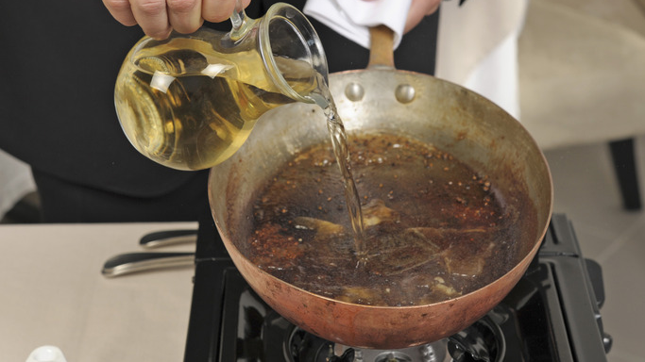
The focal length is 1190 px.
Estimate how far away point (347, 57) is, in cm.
114.5
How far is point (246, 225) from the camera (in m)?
0.876
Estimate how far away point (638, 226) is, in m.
1.947
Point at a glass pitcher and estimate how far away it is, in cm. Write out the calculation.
Pixel: (217, 85)
Edge pixels: (123, 126), (319, 41)
Span in pixels = sqrt((319 - 123)**2 + (126 - 41)**2) = 214 px
Physical span ~ 14.6 cm
Distance = focal length * physical span / span in pixels = 1190 * 14.6 / 214 = 81.2 cm
